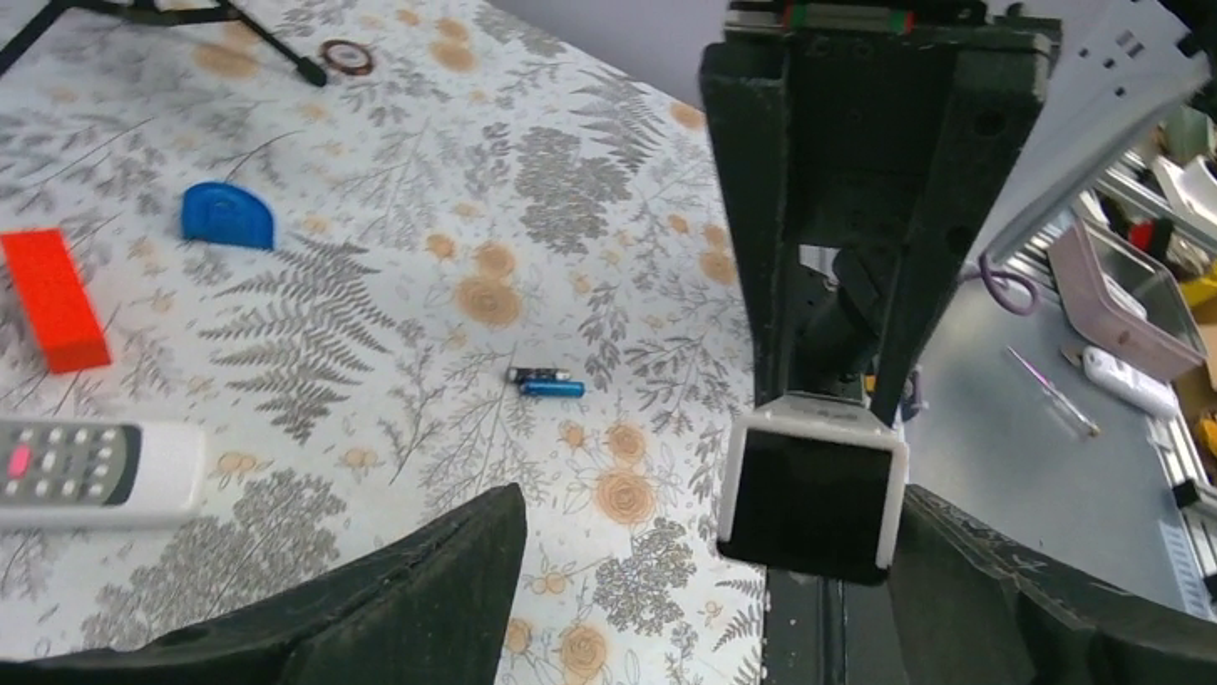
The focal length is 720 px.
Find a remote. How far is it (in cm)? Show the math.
Location: (96, 473)
Opposite edges: (100, 528), (103, 421)
Size in the image = √((103 − 100)² + (528 − 421)²) = 107 px
Actual size ≈ 5.2 cm
Depth = focal length × actual size / size in the image = 720 × 5.2 / 107 = 35.0 cm
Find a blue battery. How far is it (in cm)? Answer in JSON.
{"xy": [534, 386], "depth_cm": 48.4}
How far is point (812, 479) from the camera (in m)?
0.12
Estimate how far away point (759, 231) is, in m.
0.20
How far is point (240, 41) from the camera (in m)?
0.54
